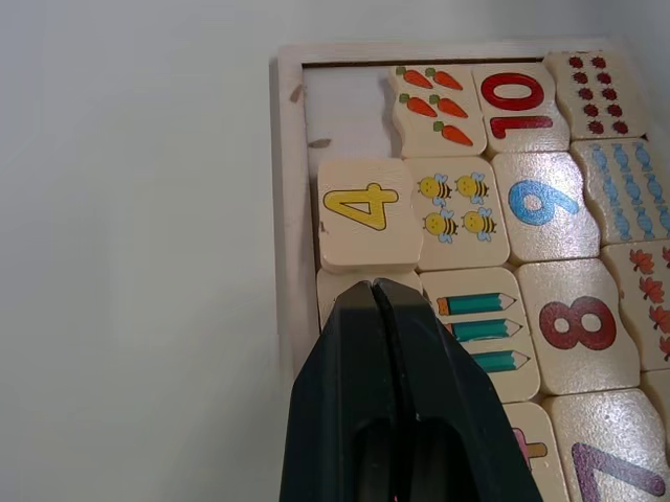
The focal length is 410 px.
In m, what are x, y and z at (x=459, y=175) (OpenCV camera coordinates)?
(0.038, -0.023, 0.125)

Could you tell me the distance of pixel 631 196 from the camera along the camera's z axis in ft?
0.415

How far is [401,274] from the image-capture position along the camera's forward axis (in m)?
0.113

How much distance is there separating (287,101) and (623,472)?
139mm

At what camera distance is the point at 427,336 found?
0.073m

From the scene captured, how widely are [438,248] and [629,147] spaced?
0.076m

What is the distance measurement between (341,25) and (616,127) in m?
0.100

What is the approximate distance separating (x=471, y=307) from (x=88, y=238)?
0.109 m

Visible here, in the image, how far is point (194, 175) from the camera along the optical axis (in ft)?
0.412

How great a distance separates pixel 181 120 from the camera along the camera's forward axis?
0.432 feet

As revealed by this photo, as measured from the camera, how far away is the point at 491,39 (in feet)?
0.491

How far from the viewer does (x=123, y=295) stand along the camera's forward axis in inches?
4.41

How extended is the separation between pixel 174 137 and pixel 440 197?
3.33 inches

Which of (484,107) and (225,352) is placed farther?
(484,107)

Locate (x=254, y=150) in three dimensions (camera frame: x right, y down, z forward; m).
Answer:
(-0.025, -0.031, 0.129)

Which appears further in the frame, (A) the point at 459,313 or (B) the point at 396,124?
(B) the point at 396,124

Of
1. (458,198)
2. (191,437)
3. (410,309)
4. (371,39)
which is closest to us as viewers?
(410,309)

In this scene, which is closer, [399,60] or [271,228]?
[271,228]

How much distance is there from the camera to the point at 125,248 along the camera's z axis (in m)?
0.117

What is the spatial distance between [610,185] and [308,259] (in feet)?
0.319

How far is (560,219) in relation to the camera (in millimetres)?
121

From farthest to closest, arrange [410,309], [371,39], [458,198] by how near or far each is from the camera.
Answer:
[371,39] → [458,198] → [410,309]

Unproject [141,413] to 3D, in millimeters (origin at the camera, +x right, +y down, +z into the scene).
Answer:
(-48, 41, 102)
